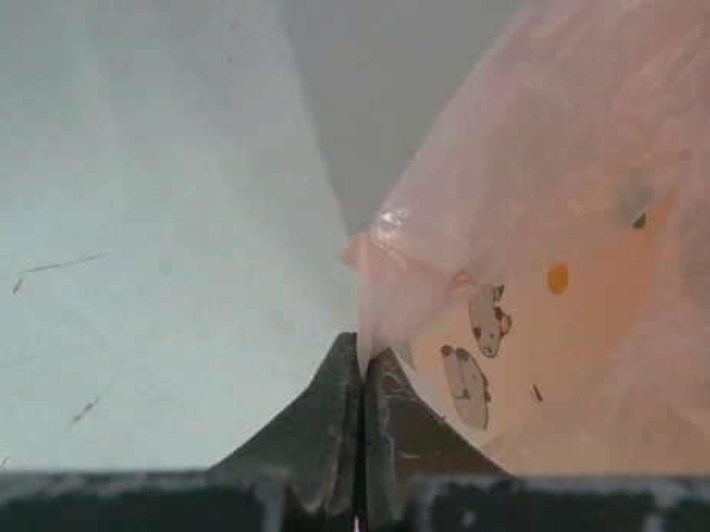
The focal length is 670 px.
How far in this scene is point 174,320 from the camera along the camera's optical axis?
9.47 inches

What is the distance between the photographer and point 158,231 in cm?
24.3

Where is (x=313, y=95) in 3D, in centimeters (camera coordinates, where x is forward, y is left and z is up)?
(27.6, 1.7, 7.1)

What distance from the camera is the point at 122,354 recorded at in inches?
9.15

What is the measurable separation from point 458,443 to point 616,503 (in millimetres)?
55

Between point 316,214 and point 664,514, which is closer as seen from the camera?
point 664,514

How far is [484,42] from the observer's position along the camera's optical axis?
31.8 centimetres

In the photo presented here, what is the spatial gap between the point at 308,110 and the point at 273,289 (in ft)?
0.25

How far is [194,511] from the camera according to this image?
0.03 m

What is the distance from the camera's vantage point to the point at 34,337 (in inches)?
8.74

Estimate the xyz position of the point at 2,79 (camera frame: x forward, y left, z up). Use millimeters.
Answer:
(230, 120, 64)

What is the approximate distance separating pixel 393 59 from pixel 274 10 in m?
0.06

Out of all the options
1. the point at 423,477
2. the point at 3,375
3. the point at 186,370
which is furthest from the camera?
the point at 186,370

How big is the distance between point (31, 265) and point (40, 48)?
7.7 cm

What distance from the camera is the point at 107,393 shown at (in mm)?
228

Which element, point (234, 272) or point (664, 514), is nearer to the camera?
point (664, 514)

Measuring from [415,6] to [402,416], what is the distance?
9.89 inches

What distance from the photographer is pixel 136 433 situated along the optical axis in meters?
0.23

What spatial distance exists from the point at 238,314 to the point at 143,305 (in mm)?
35

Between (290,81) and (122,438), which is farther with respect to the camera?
(290,81)

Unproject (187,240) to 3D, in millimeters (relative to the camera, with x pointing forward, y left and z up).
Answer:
(247, 61, 9)

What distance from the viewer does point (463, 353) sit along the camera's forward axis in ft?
0.70

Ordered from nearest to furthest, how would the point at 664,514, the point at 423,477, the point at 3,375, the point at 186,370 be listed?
1. the point at 664,514
2. the point at 423,477
3. the point at 3,375
4. the point at 186,370
